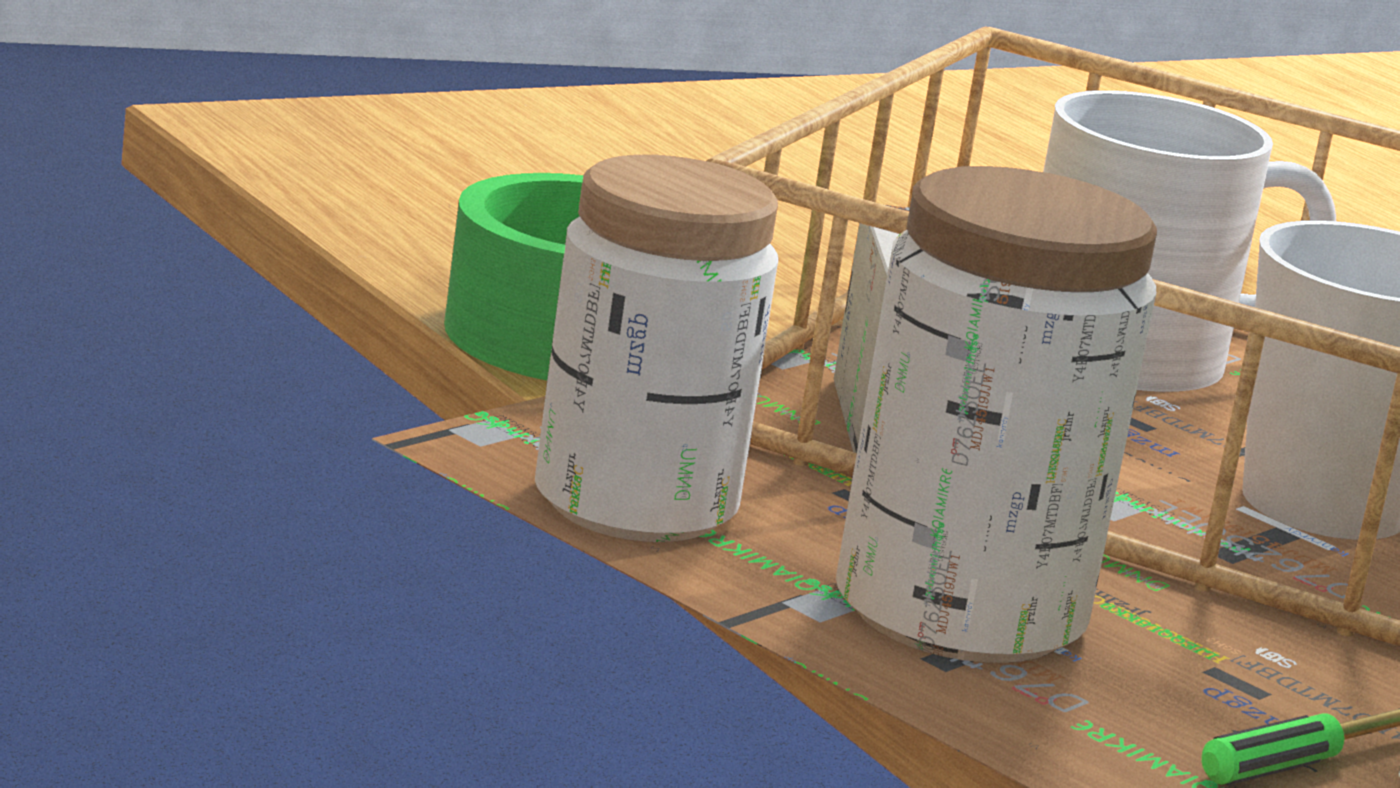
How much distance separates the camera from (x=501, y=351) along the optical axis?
3.737 ft

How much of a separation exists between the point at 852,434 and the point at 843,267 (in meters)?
0.20

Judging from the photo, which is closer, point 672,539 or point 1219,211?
point 672,539

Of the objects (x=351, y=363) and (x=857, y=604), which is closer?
(x=857, y=604)

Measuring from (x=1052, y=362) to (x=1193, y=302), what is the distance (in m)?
0.10

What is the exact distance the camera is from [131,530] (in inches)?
119.55

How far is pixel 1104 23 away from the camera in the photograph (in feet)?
16.53

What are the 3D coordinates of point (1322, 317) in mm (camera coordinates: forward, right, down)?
(1070, 207, -25)

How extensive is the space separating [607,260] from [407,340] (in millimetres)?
213

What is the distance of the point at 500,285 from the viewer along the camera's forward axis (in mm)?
1132

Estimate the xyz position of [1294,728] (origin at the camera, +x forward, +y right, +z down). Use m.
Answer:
(0.924, 0.171, 0.096)

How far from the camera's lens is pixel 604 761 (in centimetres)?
273.8

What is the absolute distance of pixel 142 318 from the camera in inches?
139.97

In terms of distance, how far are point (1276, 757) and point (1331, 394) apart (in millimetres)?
199

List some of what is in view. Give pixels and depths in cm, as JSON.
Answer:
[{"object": "screwdriver", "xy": [1285, 745], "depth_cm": 92.0}]

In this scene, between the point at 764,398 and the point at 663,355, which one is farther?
the point at 764,398

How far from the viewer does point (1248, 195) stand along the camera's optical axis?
3.939 ft

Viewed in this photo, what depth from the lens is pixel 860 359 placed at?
111.8 cm
